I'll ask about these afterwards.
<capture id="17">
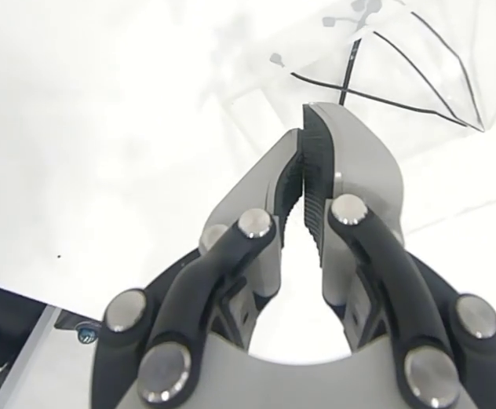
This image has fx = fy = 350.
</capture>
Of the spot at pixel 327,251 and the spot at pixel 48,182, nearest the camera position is the spot at pixel 327,251.
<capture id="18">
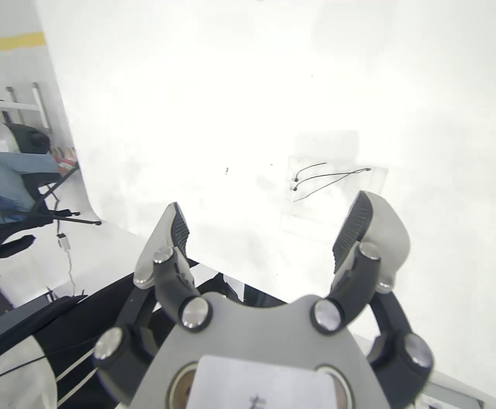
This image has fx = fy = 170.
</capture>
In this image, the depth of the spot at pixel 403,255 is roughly 7.5 cm.
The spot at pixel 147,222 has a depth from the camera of 40.0 cm.
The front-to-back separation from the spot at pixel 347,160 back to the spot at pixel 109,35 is 10.1 cm.
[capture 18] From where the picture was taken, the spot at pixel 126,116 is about 33.5 cm away.
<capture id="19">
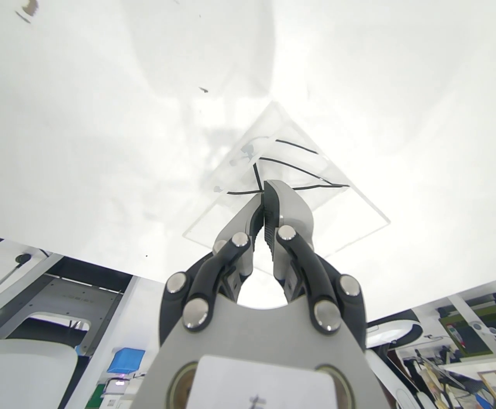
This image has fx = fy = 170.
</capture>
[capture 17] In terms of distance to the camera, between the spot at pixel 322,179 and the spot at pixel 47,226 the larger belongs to the spot at pixel 47,226.
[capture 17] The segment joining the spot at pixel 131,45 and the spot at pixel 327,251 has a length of 12.0 cm.
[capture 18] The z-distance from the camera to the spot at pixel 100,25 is 30.1 cm.
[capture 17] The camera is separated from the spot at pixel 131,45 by 14.7 cm.
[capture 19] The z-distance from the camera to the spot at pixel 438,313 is 206.6 cm.
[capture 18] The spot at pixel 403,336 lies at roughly 6.2 cm from the camera.
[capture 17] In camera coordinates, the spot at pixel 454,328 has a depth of 7.0 cm.
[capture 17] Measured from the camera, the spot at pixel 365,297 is 8.2 cm away.
